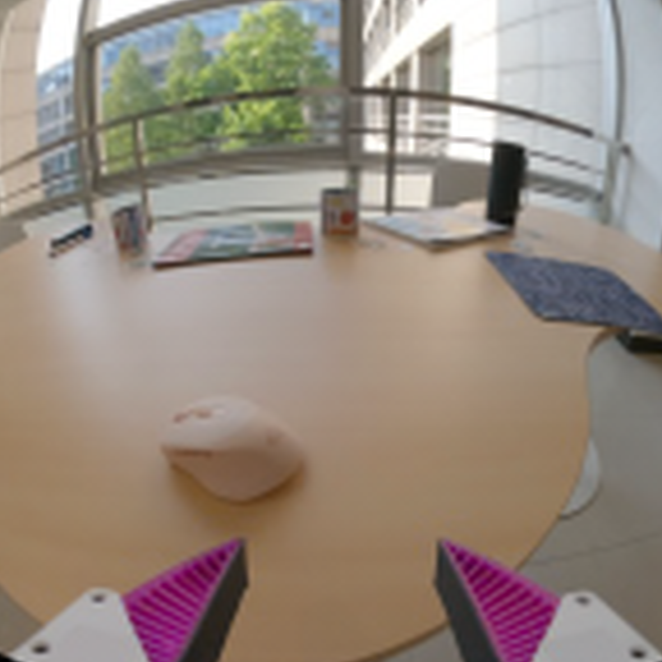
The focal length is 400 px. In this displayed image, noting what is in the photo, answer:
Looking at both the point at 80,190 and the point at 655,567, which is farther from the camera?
the point at 80,190

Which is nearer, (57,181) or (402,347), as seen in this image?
(402,347)

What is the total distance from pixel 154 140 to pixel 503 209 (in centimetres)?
183.7

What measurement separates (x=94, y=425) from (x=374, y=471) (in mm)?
252

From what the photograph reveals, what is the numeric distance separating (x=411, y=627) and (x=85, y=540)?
0.223m

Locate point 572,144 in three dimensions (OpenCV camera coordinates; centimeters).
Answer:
(136.2, -115.7, 183.0)

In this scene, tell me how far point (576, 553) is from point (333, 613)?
1.105 meters

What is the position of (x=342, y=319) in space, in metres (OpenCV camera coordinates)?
(0.013, -0.014, 0.461)

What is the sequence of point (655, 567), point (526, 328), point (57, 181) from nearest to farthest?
point (526, 328)
point (655, 567)
point (57, 181)

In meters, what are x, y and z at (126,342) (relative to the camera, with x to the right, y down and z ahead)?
(-0.241, 0.005, 0.433)

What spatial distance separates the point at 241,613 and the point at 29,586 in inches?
6.31

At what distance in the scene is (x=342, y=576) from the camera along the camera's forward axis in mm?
201

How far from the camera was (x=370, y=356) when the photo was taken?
0.396 meters

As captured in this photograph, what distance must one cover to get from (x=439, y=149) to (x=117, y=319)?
74.31 inches

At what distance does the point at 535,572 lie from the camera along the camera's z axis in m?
0.844

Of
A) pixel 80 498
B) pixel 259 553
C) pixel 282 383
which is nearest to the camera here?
pixel 259 553

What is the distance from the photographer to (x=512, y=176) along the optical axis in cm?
82.5

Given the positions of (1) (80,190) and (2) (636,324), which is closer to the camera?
(2) (636,324)

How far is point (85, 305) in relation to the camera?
0.539 metres

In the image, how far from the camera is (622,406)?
56.57 inches

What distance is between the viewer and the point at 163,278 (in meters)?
0.600

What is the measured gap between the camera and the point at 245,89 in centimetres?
174.8

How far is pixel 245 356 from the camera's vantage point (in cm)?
40.0
